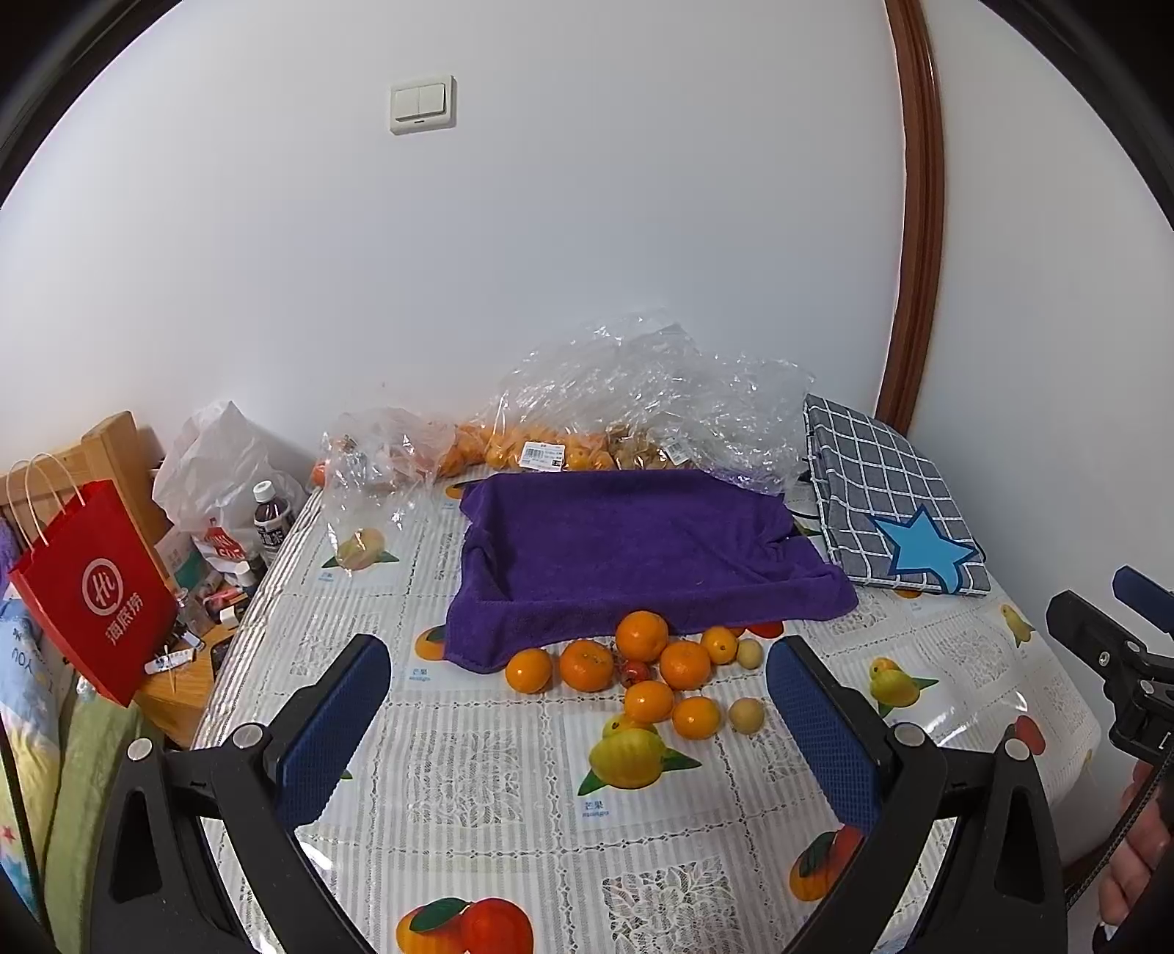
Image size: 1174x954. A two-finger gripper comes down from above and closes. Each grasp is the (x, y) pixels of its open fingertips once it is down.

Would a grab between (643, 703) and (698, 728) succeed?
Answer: No

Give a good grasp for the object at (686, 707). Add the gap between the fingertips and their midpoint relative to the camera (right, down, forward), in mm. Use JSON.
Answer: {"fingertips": [[621, 691], [721, 739]], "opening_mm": 83, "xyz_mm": [66, 150, 301]}

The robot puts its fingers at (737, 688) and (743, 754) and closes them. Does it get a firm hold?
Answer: Yes

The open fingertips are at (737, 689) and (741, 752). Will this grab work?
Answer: Yes

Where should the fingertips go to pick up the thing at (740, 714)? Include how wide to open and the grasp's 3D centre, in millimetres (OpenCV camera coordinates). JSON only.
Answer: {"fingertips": [[736, 681], [751, 761]], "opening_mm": 72, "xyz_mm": [122, 157, 296]}

